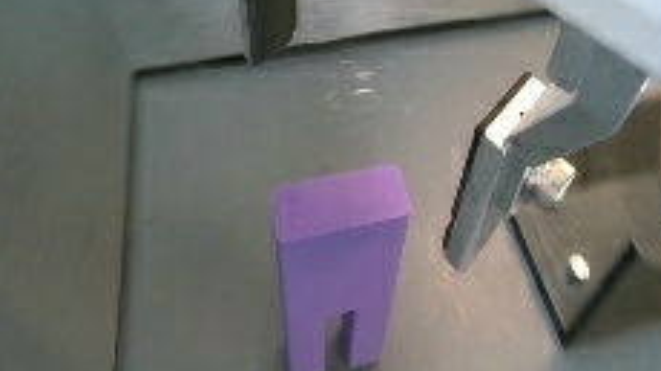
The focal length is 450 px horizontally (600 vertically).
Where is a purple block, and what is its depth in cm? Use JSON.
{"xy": [340, 240], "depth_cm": 17.4}
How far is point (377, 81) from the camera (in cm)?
36.1
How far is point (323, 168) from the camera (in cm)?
31.9
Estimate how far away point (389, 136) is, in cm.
33.3
